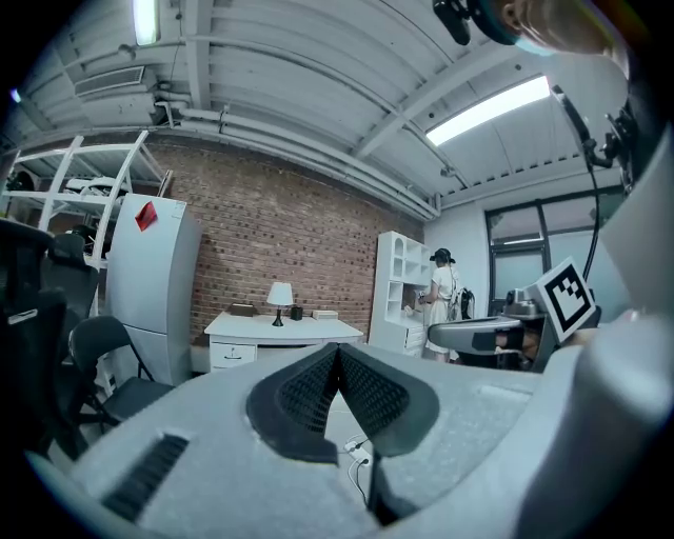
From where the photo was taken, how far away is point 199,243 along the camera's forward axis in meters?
1.180

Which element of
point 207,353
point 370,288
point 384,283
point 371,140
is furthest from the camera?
point 370,288

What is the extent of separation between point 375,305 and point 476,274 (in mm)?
1757

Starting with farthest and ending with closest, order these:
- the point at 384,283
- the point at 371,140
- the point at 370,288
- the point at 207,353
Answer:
the point at 370,288 > the point at 384,283 > the point at 371,140 > the point at 207,353

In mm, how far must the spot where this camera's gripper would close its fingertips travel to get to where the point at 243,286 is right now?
1630

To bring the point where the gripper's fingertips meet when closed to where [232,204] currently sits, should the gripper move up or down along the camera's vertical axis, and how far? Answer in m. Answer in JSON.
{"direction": "up", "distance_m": 0.681}

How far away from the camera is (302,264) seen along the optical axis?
1.760 m

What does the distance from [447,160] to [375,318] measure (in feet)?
7.980

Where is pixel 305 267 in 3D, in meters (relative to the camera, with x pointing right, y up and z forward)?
(-0.356, -0.024, 1.773)

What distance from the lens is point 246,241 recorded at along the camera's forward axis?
1472 millimetres

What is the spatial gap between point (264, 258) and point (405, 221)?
8.102ft

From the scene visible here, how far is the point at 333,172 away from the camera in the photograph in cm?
184.0

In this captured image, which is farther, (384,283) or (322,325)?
(384,283)

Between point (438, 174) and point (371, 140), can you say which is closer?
point (371, 140)

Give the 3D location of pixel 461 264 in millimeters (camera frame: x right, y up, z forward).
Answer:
(2111, 17, 2301)

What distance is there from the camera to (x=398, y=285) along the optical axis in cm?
209.8

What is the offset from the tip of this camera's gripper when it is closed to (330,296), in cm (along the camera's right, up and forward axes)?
(-9.6, -31.9, 179.8)

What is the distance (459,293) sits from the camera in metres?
1.436

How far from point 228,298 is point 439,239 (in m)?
3.424

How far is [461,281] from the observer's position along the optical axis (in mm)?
2255

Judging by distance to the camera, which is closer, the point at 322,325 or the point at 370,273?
the point at 322,325

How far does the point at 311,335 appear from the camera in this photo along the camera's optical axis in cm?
115.2

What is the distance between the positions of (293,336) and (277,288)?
0.394 meters

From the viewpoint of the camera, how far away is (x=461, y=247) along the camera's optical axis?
233.5 cm

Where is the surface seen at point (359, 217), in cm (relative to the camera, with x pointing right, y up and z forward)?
(31.7, 69.3, 220.3)

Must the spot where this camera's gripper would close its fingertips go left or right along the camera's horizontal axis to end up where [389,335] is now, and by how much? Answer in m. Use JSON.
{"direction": "right", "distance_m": 0.619}

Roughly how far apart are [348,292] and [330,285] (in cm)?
27.4
